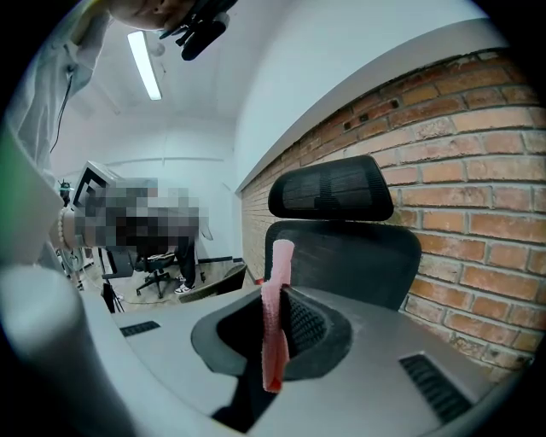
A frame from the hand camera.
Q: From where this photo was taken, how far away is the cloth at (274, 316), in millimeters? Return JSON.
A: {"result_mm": 92}
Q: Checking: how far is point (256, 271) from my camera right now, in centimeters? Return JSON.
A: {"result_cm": 170.1}
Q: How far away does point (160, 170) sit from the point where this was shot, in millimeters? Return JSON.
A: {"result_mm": 2060}
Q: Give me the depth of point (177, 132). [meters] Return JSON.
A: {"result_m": 2.099}
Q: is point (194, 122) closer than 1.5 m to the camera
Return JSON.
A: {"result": false}
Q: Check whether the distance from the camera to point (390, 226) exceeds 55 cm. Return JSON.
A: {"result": false}
